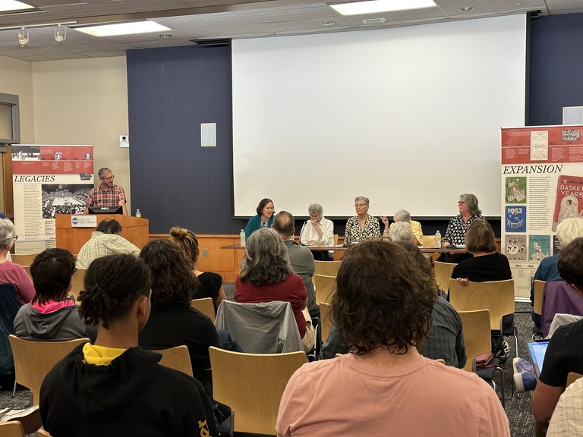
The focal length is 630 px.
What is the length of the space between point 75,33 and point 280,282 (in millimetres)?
7028

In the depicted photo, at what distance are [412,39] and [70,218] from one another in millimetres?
5496

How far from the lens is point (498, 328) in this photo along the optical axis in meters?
4.71

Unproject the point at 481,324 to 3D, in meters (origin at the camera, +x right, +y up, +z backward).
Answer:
(1.12, -0.62, -3.70)

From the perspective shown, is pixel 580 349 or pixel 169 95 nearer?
pixel 580 349

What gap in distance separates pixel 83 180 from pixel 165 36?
279cm

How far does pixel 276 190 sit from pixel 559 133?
4.20 metres

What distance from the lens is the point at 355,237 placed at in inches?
325

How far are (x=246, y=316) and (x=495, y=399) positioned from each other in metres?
2.32

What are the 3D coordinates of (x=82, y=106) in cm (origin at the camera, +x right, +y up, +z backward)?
(-375, 201, -1127)

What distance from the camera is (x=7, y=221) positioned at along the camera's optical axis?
4793 mm

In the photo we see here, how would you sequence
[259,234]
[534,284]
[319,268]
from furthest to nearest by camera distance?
[319,268] → [534,284] → [259,234]

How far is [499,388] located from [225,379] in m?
2.83

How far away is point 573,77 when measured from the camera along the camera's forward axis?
8453 millimetres

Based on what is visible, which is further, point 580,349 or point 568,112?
point 568,112

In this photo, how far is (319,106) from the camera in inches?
377

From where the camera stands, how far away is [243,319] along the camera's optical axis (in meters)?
3.56

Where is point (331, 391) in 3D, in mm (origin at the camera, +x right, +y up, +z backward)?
(88, -383, -1395)

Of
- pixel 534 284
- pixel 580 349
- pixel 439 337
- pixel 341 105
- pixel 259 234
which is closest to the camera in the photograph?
pixel 580 349

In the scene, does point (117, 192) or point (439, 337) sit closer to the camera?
point (439, 337)

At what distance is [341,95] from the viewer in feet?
31.0

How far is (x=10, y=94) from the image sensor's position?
1098cm

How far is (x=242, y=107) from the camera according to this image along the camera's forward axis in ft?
32.7
